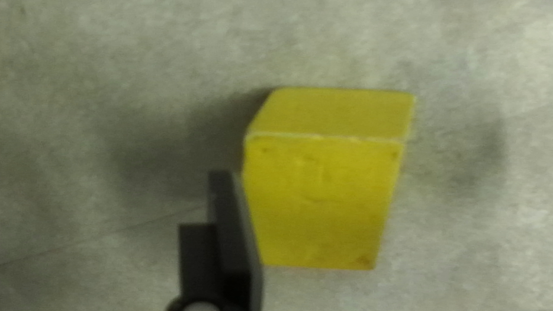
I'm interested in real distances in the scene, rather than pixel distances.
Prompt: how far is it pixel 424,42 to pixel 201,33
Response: ~2.2 inches

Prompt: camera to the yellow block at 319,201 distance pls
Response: ~6.2 inches

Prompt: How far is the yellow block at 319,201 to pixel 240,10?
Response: ~2.0 inches

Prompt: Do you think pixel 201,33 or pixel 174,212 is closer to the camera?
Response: pixel 201,33

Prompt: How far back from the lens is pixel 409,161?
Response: ~7.3 inches

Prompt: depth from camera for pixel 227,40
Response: ~6.5 inches

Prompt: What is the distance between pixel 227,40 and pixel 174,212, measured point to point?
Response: ~2.2 inches

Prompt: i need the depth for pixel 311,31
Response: ~6.5 inches

